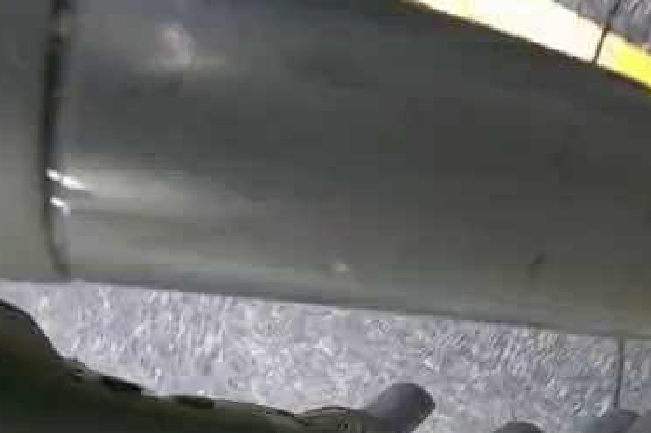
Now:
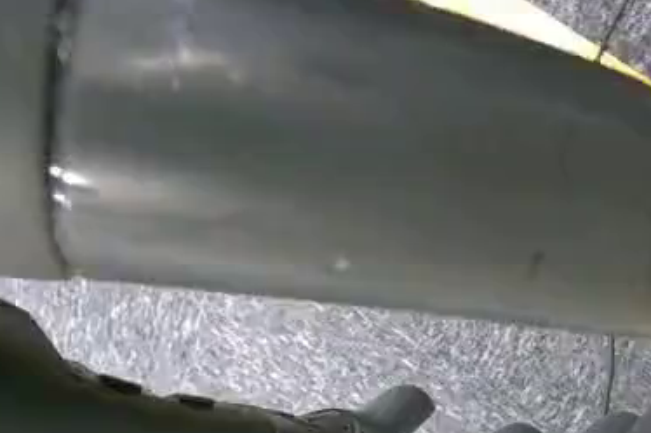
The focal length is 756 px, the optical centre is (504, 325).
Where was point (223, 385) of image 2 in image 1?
[247, 397]
